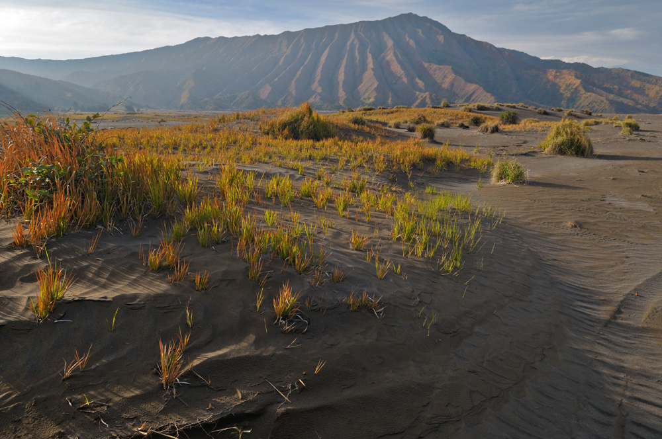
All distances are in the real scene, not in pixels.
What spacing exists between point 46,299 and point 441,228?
425 cm

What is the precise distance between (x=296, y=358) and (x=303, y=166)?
6563 mm

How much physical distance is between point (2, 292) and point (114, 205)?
1.45 metres

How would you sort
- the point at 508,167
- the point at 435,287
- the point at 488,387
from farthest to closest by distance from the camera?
the point at 508,167 → the point at 435,287 → the point at 488,387

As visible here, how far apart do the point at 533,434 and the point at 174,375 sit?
2.18 metres

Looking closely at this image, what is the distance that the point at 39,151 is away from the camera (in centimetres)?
348

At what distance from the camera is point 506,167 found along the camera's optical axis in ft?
29.5

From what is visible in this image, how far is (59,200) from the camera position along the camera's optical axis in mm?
3041

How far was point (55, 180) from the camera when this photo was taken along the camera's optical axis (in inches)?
130

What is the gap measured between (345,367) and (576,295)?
3.09 m

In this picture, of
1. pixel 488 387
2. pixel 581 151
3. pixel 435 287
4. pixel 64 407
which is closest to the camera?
pixel 64 407

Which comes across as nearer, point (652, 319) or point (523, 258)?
point (652, 319)

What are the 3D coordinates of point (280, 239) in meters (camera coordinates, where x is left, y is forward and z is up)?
(0.51, 3.30, -0.20)

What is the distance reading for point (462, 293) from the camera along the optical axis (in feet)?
10.9

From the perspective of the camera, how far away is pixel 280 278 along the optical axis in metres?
2.92

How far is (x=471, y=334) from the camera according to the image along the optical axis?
2795mm

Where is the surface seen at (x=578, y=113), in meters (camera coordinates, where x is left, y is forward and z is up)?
(-30.90, 41.28, 13.28)

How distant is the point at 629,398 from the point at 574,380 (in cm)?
34

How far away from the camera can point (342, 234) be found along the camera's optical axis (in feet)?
13.9

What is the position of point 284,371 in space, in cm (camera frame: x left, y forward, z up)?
(30, 211, -97)

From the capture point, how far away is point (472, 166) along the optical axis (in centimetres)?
1115

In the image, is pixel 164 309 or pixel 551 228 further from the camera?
pixel 551 228

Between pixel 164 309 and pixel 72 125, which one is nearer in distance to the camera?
pixel 164 309
